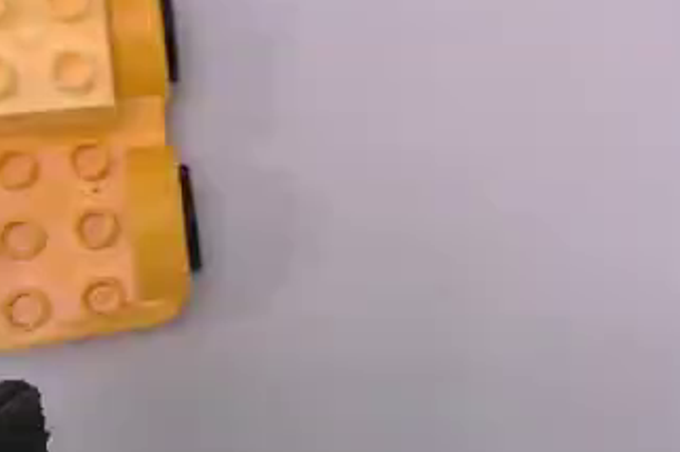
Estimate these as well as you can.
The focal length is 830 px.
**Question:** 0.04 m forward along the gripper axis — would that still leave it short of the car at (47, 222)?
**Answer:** yes

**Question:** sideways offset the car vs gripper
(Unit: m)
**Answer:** left by 0.090 m

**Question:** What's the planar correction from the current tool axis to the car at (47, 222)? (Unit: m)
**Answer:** left by 0.090 m; down by 0.030 m

